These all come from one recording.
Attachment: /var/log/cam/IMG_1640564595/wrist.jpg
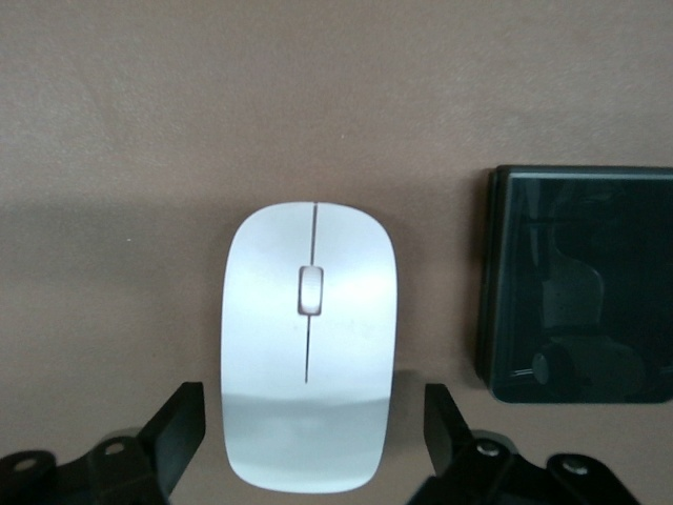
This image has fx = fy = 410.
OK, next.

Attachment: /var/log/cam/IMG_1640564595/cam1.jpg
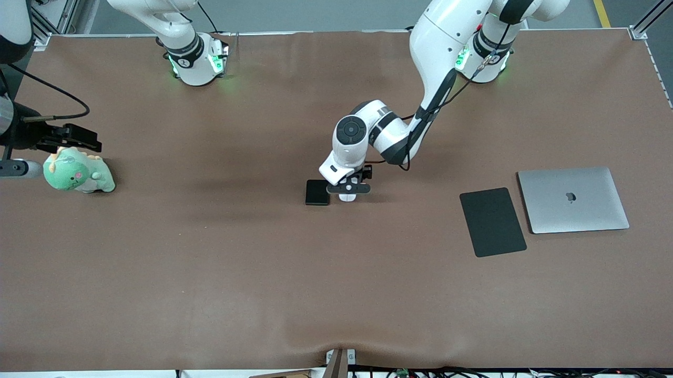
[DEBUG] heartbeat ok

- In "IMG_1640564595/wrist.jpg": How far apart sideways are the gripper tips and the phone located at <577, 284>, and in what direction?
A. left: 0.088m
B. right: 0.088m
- B.
